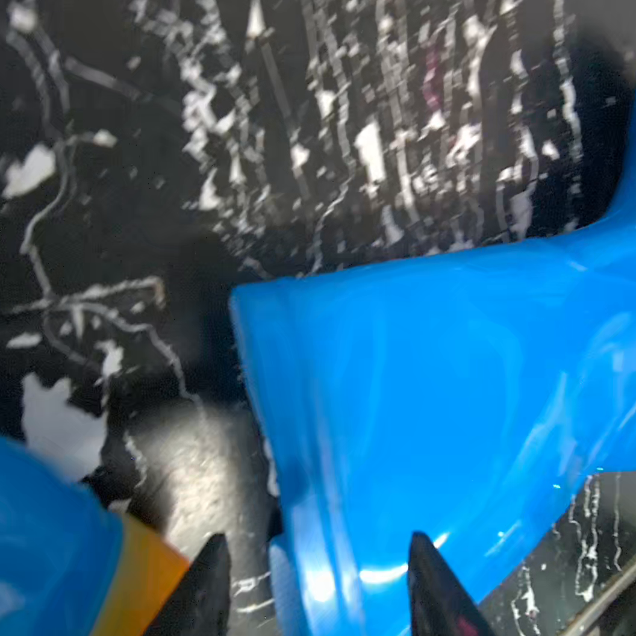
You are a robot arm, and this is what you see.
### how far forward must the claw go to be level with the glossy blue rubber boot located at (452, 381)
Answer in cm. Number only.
5.4

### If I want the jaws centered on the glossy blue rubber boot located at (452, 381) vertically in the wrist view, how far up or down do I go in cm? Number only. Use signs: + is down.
-1.0

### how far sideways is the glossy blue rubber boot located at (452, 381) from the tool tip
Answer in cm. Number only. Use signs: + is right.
4.5

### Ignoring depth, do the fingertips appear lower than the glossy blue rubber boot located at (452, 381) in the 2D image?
yes

